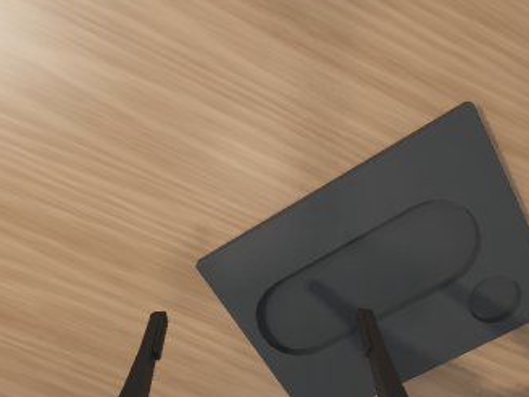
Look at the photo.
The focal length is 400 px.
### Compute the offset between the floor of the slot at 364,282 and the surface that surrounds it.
about 6 mm

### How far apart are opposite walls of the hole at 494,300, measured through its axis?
about 27 mm

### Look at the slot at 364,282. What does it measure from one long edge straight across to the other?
about 47 mm

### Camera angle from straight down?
about 13 degrees

